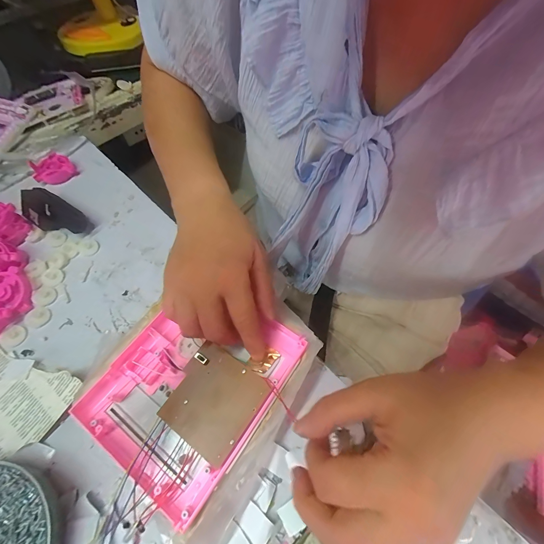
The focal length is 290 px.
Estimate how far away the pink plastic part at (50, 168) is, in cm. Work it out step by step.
Edges: (34, 179), (73, 163)
Actual span: about 6.4 cm
Span in pixels = sqrt((73 - 34)^2 + (179 - 163)^2) = 42 px
Depth = focal length * actual span / span in pixels = 290 * 6.4 / 42 = 44.2 cm
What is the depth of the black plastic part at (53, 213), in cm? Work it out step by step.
Edges: (22, 190), (88, 233)
Actual span: about 10.5 cm
Span in pixels = sqrt((88 - 22)^2 + (233 - 190)^2) = 79 px
Depth = focal length * actual span / span in pixels = 290 * 10.5 / 79 = 38.5 cm
